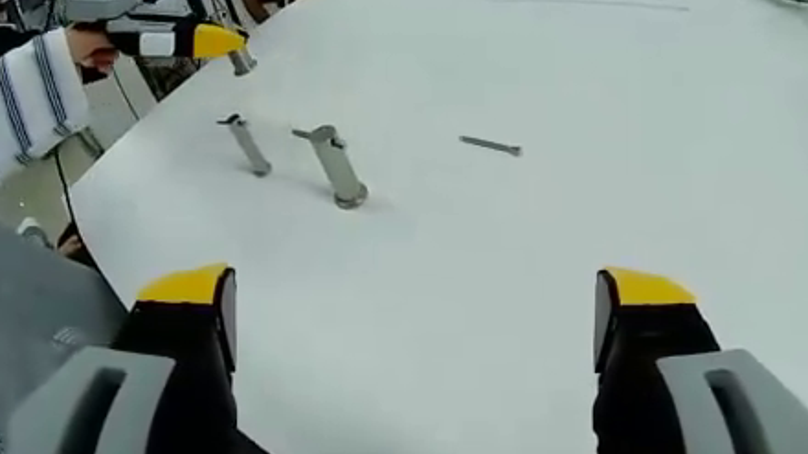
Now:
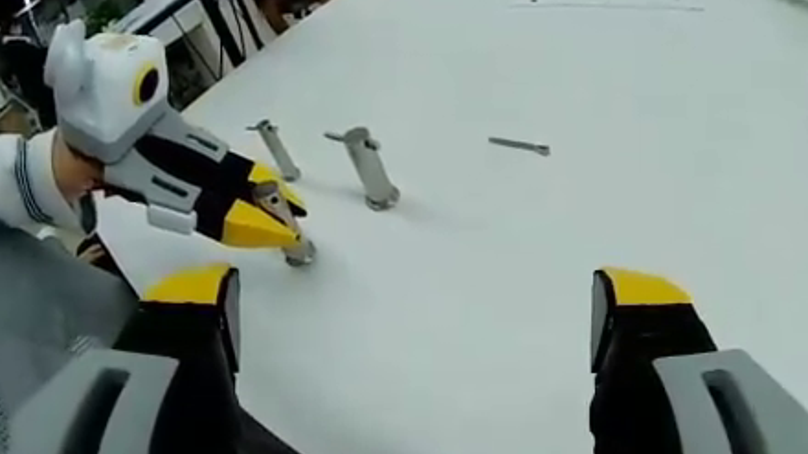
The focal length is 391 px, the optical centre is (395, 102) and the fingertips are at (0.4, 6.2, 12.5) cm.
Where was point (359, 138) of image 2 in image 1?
[325, 136]
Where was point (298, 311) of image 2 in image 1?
[268, 306]
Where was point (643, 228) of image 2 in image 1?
[619, 230]
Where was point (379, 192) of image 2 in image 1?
[347, 190]
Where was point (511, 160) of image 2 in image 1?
[483, 159]
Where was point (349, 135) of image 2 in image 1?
[317, 132]
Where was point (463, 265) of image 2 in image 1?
[430, 266]
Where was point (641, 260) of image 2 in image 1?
[632, 259]
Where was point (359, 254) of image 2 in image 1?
[327, 252]
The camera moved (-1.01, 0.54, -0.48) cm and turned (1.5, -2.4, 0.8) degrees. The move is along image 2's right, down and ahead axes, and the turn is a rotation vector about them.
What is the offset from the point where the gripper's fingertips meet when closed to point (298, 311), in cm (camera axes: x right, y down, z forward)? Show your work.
In image 1: (268, 306)
Lens distortion: too large to triangulate
Estimated depth ≈ 22.7 cm
Right of the camera ≈ -6.4 cm
Down from the camera ≈ 13.8 cm
Offset = (right, down, depth) - fingertips = (-6.4, 13.8, 22.7) - (0.4, 6.2, 12.5) = (-6.8, 7.6, 10.2) cm
Would closing now pinch that exact spot? no
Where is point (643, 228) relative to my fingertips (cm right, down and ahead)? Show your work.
In image 1: (619, 230)
Lens distortion: too large to triangulate
Estimated depth ≈ 20.1 cm
Right of the camera ≈ 15.7 cm
Down from the camera ≈ 7.9 cm
Offset = (right, down, depth) - fingertips = (15.7, 7.9, 20.1) - (0.4, 6.2, 12.5) = (15.3, 1.7, 7.6) cm
Would closing now pinch that exact spot? no
